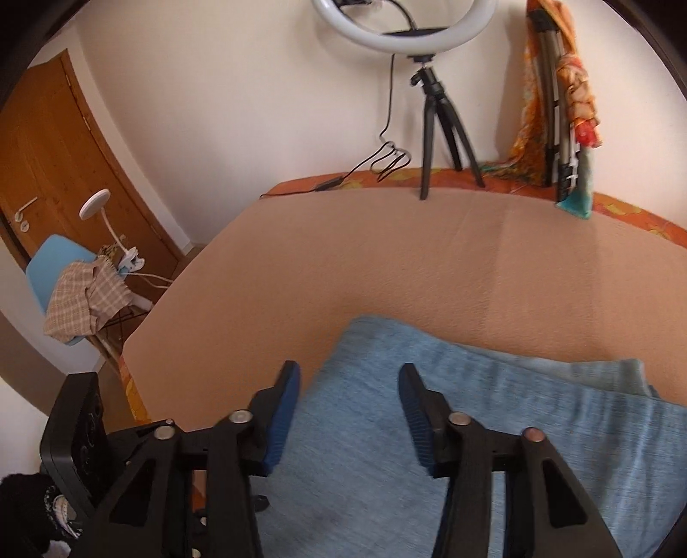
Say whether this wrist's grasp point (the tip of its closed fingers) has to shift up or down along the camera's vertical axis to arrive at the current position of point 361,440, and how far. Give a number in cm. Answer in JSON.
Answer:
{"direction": "down", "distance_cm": 7.2}

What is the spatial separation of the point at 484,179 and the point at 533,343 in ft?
1.03

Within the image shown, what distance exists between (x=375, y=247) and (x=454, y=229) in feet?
0.35

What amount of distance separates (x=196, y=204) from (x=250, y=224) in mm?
848

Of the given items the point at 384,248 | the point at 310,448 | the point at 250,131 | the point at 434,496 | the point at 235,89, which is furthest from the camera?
the point at 250,131

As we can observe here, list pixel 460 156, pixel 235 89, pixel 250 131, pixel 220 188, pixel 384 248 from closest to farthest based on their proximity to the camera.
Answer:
pixel 384 248
pixel 460 156
pixel 235 89
pixel 250 131
pixel 220 188

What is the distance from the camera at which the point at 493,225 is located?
0.976 ft

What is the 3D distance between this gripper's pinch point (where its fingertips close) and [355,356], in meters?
0.11

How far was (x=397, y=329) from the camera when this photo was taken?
9.39 inches

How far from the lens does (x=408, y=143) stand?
0.44 meters

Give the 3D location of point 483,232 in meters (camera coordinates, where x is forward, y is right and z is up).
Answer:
(0.296, 0.170, 0.081)

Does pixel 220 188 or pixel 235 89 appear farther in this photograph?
pixel 220 188

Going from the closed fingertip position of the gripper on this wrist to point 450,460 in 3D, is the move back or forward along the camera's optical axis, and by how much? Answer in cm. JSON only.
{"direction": "back", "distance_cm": 6.8}

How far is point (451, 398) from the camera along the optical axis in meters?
0.18

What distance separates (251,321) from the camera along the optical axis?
12.99 inches

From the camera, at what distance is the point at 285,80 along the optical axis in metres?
0.42

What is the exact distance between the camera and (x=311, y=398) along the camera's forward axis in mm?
220

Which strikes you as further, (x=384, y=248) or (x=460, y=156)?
(x=460, y=156)

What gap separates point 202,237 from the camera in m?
1.43

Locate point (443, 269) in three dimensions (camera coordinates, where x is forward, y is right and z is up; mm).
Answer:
(280, 106, 31)

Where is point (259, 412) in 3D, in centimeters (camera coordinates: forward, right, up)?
(7.9, -2.9, -3.8)

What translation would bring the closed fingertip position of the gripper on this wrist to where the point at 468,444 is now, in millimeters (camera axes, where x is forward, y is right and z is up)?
(-67, 33, -5)

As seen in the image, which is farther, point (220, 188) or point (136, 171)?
point (136, 171)

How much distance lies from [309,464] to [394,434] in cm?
7.2

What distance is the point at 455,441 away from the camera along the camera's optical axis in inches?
2.67

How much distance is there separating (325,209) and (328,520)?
45.8cm

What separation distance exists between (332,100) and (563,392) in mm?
582
